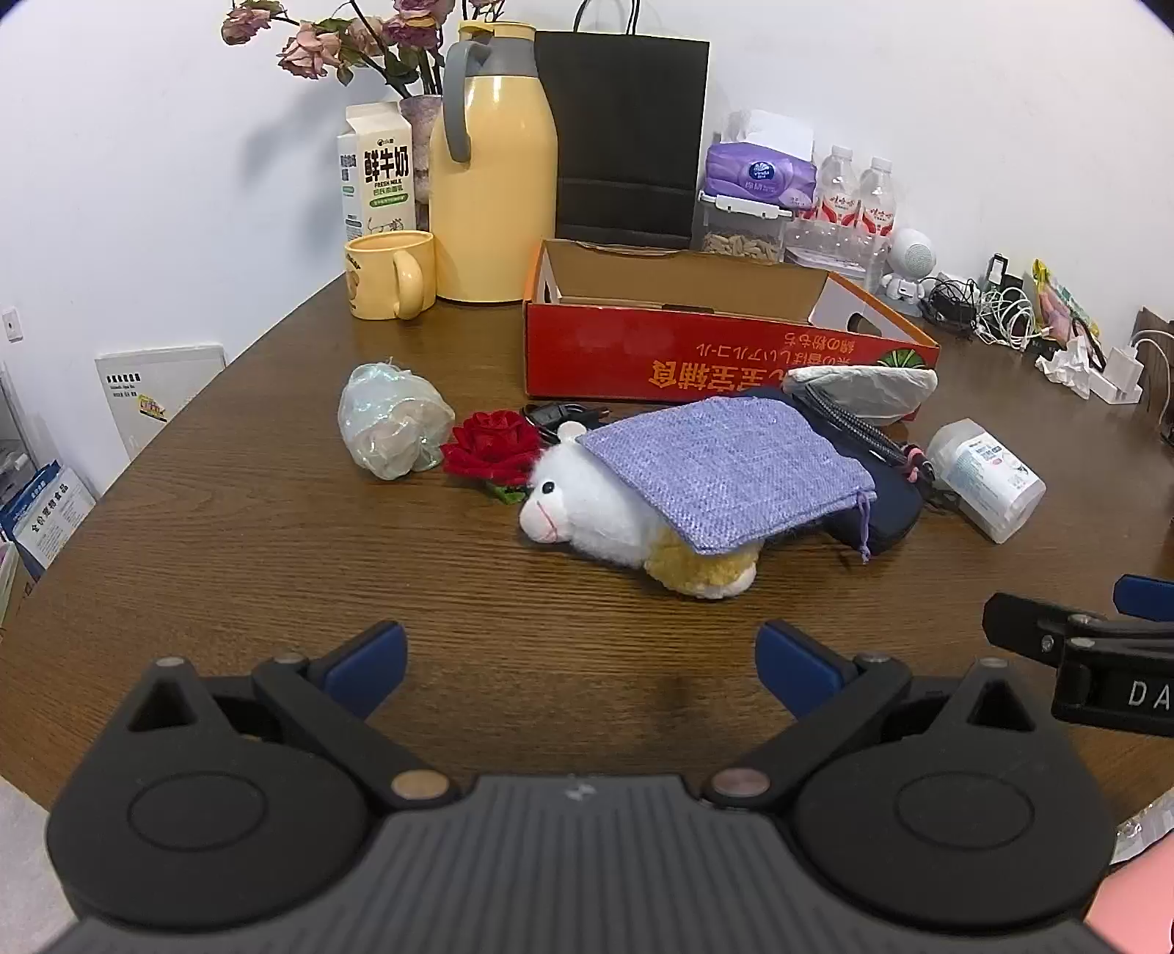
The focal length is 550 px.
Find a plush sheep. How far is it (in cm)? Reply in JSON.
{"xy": [580, 505], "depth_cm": 24.6}
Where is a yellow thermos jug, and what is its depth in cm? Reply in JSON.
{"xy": [495, 140], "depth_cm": 44.8}
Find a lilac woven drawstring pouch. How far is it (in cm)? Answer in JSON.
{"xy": [735, 472], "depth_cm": 22.8}
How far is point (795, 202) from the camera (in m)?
0.559
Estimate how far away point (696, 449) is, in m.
0.241
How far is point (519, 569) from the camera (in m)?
0.262
